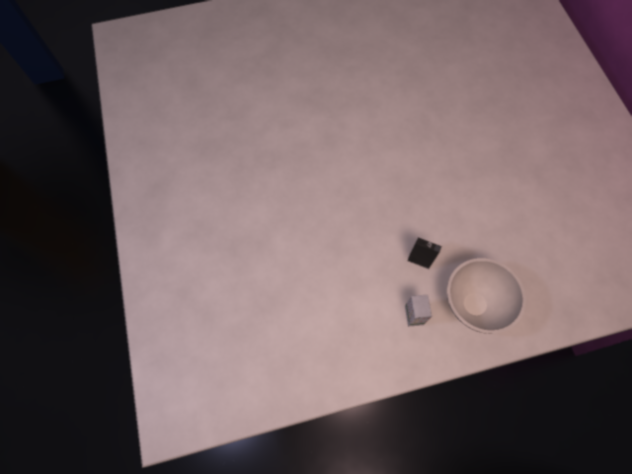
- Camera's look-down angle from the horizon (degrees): 68
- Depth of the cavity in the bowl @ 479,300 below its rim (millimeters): 54
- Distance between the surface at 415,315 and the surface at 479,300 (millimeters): 131
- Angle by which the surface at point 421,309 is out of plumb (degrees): 90
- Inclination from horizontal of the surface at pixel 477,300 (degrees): 1
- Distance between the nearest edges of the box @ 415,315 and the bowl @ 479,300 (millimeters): 29
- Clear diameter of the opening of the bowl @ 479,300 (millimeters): 103
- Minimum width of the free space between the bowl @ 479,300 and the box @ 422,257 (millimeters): 31
